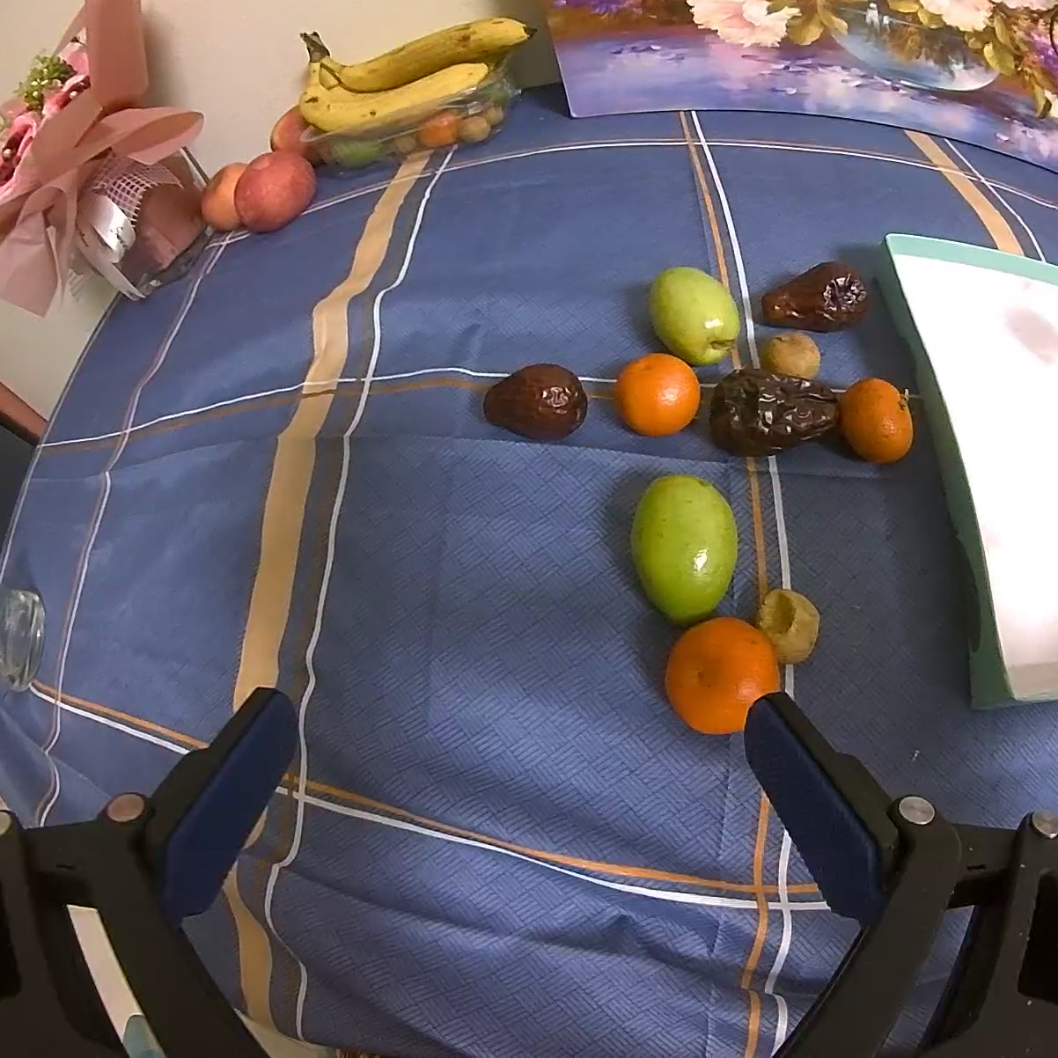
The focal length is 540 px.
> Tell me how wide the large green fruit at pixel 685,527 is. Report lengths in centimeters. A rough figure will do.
4
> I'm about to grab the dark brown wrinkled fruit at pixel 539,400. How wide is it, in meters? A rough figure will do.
0.03
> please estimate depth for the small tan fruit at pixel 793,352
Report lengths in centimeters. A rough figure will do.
20
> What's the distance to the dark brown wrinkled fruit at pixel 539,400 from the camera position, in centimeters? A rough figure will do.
21
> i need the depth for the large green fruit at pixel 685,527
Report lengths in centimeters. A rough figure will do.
17
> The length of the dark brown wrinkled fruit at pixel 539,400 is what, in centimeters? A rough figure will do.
4
